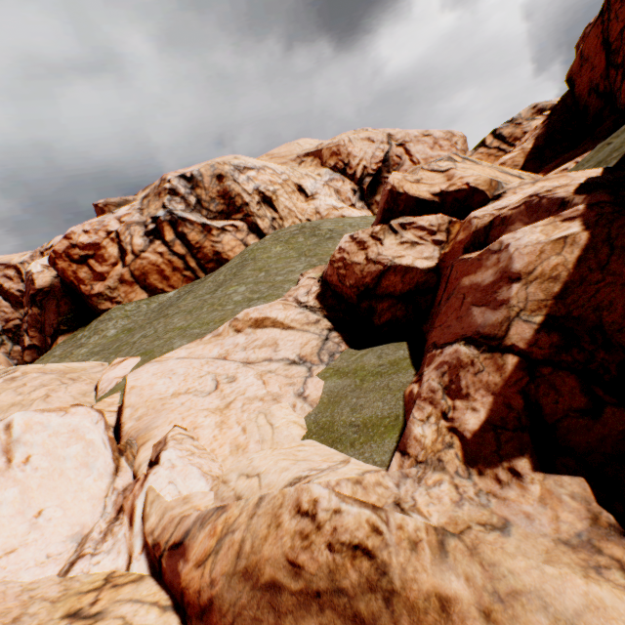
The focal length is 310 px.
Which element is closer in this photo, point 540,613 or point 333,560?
point 540,613

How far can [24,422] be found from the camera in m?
7.16

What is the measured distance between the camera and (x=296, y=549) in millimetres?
4375

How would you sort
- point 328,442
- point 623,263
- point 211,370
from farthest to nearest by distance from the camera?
point 211,370 > point 328,442 > point 623,263

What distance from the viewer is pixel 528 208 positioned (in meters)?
8.67

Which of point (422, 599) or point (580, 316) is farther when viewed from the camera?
point (580, 316)

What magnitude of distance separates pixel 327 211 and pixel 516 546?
4847 centimetres

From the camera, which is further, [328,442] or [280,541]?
[328,442]

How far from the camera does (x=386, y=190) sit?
15156mm

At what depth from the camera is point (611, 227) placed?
5.86m

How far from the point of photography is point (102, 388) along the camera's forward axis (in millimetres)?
14984

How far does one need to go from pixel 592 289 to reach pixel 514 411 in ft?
8.60

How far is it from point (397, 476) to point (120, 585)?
5.37 metres

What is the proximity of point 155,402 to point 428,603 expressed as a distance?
945 cm

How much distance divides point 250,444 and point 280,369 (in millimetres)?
4029

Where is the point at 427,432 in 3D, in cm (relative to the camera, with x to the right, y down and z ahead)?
(231, 241, 629)

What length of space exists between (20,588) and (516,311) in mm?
10526

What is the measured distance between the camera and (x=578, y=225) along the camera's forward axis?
642 cm

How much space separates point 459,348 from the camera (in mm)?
7070

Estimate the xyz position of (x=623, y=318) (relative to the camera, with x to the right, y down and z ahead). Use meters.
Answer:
(5.14, 0.10, 5.17)

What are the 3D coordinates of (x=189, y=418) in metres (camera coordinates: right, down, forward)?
(-3.70, 3.20, 9.45)

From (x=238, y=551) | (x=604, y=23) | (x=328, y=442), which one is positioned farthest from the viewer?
(x=604, y=23)

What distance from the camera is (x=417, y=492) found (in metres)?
5.10
